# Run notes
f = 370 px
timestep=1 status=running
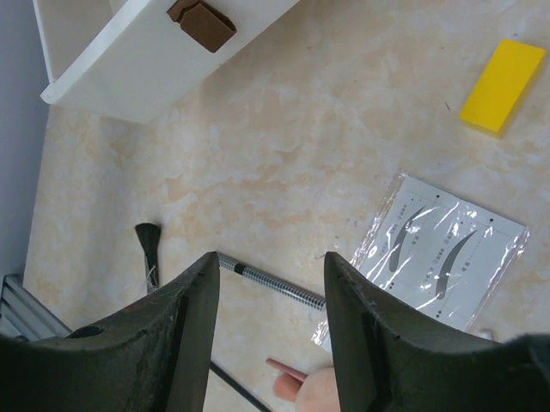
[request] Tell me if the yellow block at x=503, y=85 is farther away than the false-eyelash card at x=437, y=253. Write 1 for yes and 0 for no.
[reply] 0
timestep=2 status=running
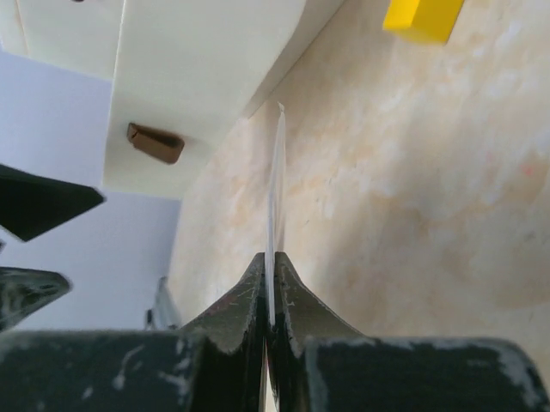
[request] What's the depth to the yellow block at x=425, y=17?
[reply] 7.0 in.
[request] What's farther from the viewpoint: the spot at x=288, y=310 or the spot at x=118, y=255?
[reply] The spot at x=118, y=255.
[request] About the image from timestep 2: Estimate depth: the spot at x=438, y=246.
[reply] 6.7 in.
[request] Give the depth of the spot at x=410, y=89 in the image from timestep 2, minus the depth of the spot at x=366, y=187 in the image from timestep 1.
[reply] -3.1 in.
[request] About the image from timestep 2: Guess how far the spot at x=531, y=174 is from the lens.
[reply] 5.4 in.
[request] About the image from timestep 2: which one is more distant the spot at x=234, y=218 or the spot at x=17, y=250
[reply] The spot at x=17, y=250.
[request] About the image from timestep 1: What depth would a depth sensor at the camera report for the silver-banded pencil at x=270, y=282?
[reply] 12.8 in.
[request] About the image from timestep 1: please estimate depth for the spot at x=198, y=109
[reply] 15.5 in.
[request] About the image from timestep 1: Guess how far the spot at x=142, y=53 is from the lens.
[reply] 9.3 in.
